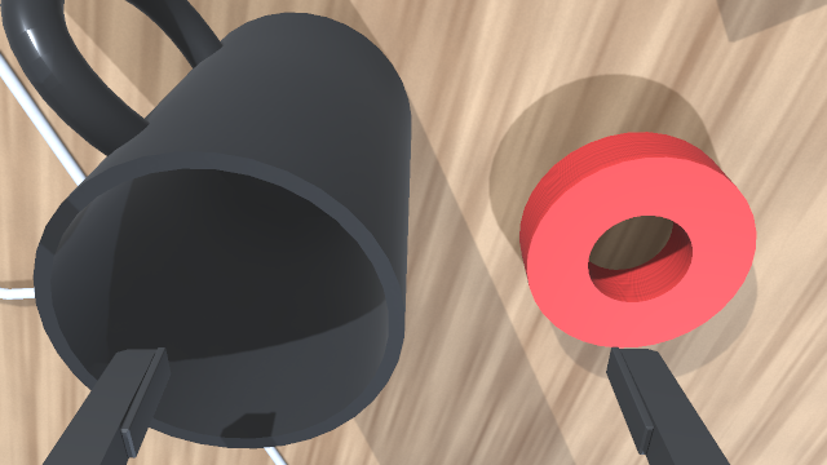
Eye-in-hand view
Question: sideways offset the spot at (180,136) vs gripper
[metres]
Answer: Left by 0.035 meters.

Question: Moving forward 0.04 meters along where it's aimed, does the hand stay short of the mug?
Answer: Yes.

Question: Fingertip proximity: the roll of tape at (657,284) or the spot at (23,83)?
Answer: The roll of tape.

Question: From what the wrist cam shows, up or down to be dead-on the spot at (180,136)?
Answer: Up.

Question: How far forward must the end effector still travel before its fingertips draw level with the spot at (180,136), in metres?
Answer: Approx. 0.016 meters.

